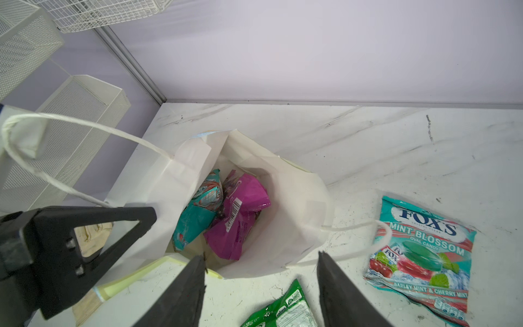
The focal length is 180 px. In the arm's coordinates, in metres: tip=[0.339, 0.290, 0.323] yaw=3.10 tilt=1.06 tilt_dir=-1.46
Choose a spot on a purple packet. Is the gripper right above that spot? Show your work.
Purple packet: pixel (240, 218)
Spot straight below the gripper: (301, 281)
Gap right in the image ≈ -0.084 m
Gap up in the image ≈ 0.083 m
Image right, in the arm's axes = (cos(yaw), sin(yaw)) = (cos(3.10), sin(3.10)) = (-0.999, 0.042)
Image up, in the arm's axes = (-sin(yaw), cos(yaw)) = (-0.042, -0.999)
Move = gap right × image right + gap up × image up = -0.084 × (-0.999, 0.042) + 0.083 × (-0.042, -0.999) = (0.080, -0.086) m
Goal = tip + move = (0.339, 0.290) + (0.080, -0.086) = (0.419, 0.204) m
Length of the move = √(0.080² + (-0.086)²) = 0.117 m
Lined up (within 0.02 m)? 0.117 ≥ 0.02, so no
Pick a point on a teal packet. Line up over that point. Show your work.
Teal packet: pixel (198, 212)
Spot straight below the gripper: (301, 281)
Gap right in the image ≈ -0.155 m
Gap up in the image ≈ 0.091 m
Image right, in the arm's axes = (cos(yaw), sin(yaw)) = (cos(3.10), sin(3.10)) = (-0.999, 0.042)
Image up, in the arm's axes = (-sin(yaw), cos(yaw)) = (-0.042, -0.999)
Move = gap right × image right + gap up × image up = -0.155 × (-0.999, 0.042) + 0.091 × (-0.042, -0.999) = (0.151, -0.097) m
Goal = tip + move = (0.339, 0.290) + (0.151, -0.097) = (0.490, 0.193) m
Length of the move = √(0.151² + (-0.097)²) = 0.179 m
Lined up before moving (within 0.02 m)? 0.179 ≥ 0.02, so no
